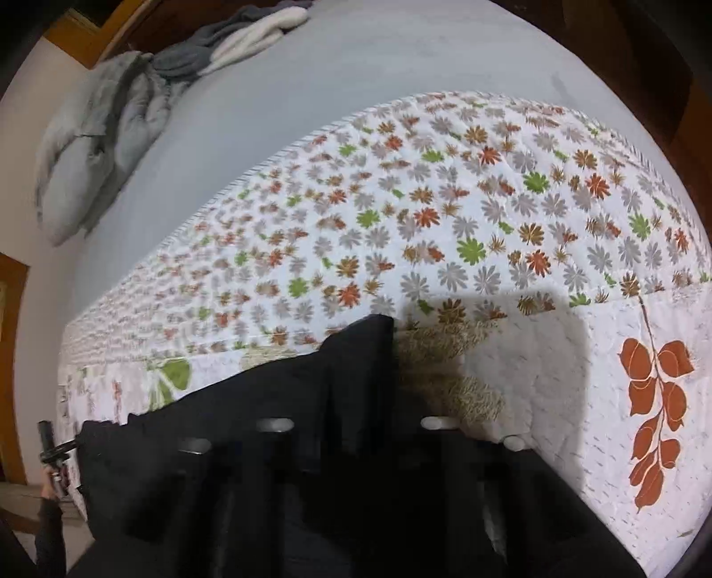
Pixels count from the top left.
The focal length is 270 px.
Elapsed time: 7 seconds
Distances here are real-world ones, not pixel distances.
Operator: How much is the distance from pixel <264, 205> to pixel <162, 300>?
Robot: 15.9 cm
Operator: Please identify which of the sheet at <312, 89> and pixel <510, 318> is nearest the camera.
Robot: pixel <510, 318>
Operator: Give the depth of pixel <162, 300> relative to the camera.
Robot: 23.5 cm
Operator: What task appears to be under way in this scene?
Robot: It appears that bedding is being handled or arranged on a bed, although the exact action is unclear.
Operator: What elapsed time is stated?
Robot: 7 seconds
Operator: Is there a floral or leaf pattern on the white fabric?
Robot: Yes, there is.
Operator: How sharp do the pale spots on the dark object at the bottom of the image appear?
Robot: Blurred and indistinct
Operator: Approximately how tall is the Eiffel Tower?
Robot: The Eiffel Tower is approximately 330 metres tall.
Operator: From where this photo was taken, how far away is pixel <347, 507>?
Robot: 4.8 cm
